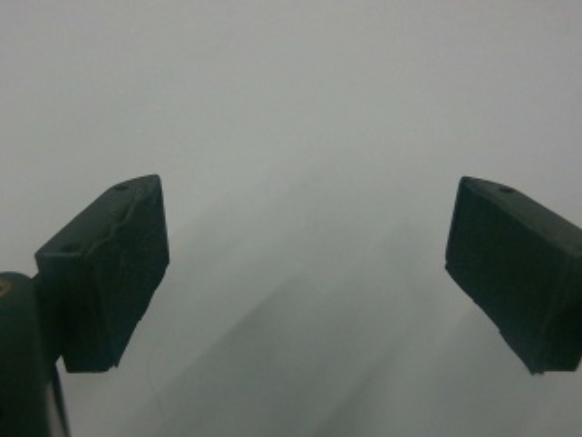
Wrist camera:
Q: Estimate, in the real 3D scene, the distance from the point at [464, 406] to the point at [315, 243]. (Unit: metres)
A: 0.064
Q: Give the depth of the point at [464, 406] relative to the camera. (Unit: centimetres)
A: 10.7
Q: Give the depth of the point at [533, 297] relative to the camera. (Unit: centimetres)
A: 7.8
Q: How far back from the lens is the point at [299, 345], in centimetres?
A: 11.7
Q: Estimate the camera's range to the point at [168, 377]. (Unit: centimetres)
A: 11.2
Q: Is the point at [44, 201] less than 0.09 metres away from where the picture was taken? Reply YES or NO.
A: NO.
